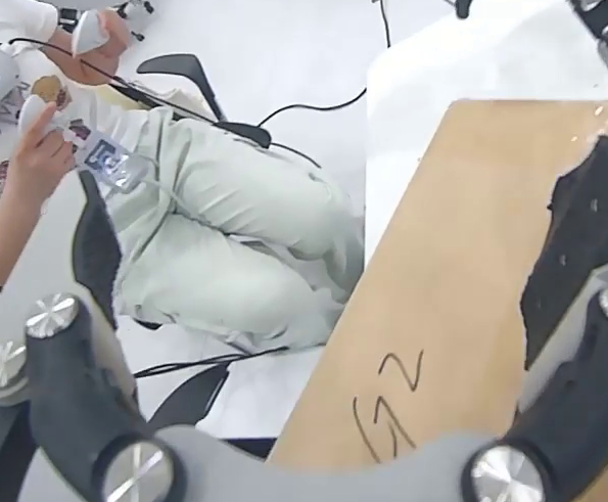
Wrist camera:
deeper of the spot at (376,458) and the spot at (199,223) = spot at (199,223)
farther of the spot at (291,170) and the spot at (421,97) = spot at (291,170)
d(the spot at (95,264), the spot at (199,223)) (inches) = 31.6
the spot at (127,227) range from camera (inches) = 33.5
